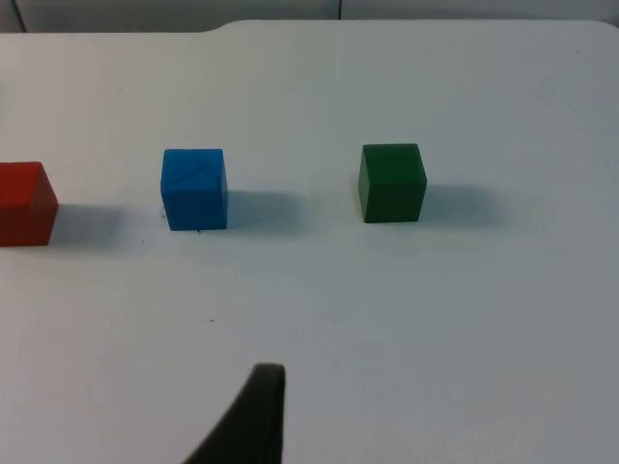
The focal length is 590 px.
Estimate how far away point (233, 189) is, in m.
0.543
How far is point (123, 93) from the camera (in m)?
0.633
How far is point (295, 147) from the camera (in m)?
0.583
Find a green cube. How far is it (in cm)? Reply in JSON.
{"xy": [392, 183], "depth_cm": 48.4}
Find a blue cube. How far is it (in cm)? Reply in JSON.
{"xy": [195, 188], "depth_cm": 47.3}
